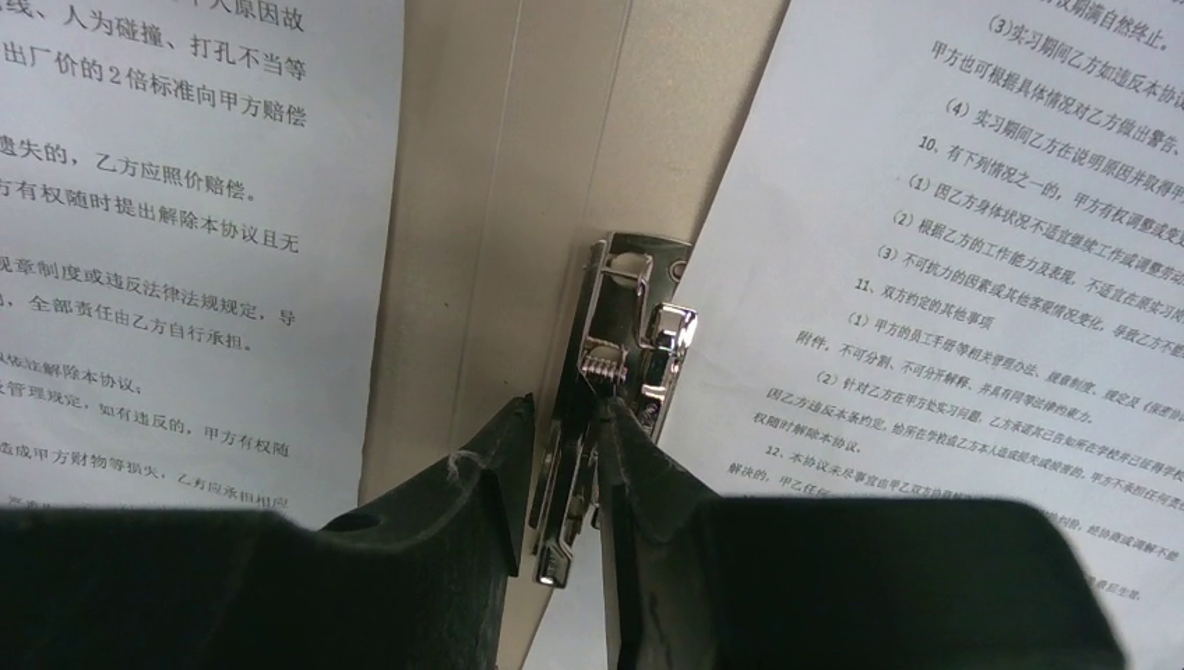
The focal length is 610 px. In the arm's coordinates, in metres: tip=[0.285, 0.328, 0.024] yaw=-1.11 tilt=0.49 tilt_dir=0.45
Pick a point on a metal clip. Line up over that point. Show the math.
Metal clip: pixel (630, 328)
Spot straight below the gripper: (561, 411)
Error right in the image: about 0.017 m
Error up in the image: about 0.022 m
Image right, in the arm's axes = (cos(yaw), sin(yaw)) = (cos(-1.11), sin(-1.11)) = (0.445, -0.896)
Image up, in the arm's axes = (-sin(yaw), cos(yaw)) = (0.896, 0.445)
Move = error right * image right + error up * image up = 0.017 * (0.445, -0.896) + 0.022 * (0.896, 0.445) = (0.027, -0.005) m
Goal = tip + move = (0.285, 0.328) + (0.027, -0.005) = (0.312, 0.323) m
Distance to move = sqrt(0.027^2 + (-0.005)^2) = 0.027 m
Lined up before the move (within 0.02 m)? 0.027 >= 0.02, so no
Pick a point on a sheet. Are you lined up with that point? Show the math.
Sheet: pixel (198, 112)
Spot straight below the gripper: (561, 411)
Error right in the image: about -0.071 m
Error up in the image: about 0.071 m
Image right, in the arm's axes = (cos(yaw), sin(yaw)) = (cos(-1.11), sin(-1.11)) = (0.445, -0.896)
Image up, in the arm's axes = (-sin(yaw), cos(yaw)) = (0.896, 0.445)
Move = error right * image right + error up * image up = -0.071 * (0.445, -0.896) + 0.071 * (0.896, 0.445) = (0.032, 0.095) m
Goal = tip + move = (0.285, 0.328) + (0.032, 0.095) = (0.317, 0.423) m
Distance to move = sqrt(0.032^2 + 0.095^2) = 0.100 m
Lined up (within 0.02 m)? 0.100 >= 0.02, so no
